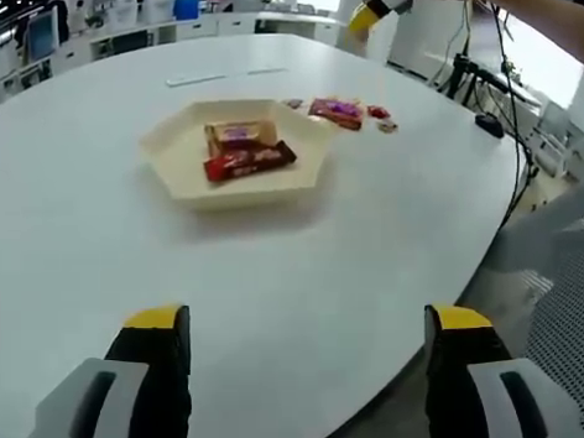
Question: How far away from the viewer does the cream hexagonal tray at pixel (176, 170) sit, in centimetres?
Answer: About 24.9 cm from the camera.

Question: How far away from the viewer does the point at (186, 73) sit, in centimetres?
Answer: About 49.2 cm from the camera.

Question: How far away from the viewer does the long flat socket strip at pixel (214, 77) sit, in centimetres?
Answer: About 47.8 cm from the camera.

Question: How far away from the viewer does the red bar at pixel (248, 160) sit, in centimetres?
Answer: About 24.8 cm from the camera.

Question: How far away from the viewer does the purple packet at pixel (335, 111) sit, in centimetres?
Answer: About 36.8 cm from the camera.

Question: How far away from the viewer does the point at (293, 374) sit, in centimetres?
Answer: About 14.1 cm from the camera.

